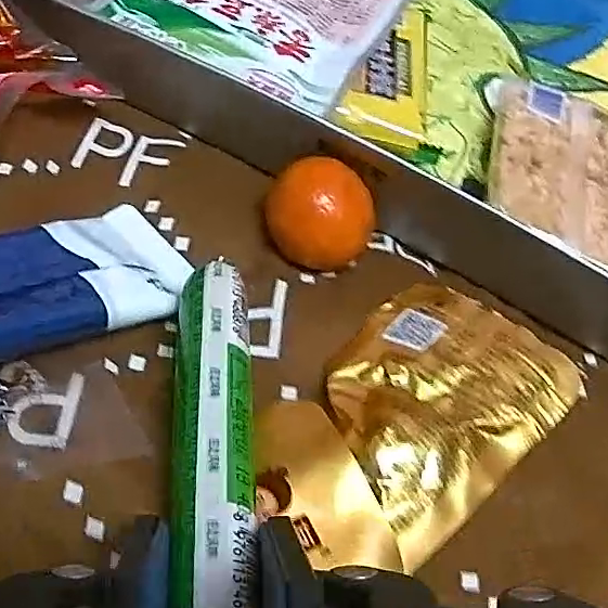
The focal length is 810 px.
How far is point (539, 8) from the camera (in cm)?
36.9
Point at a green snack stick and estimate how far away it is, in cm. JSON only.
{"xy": [214, 421], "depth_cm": 16.4}
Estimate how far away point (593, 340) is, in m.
0.240
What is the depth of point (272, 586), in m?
0.115
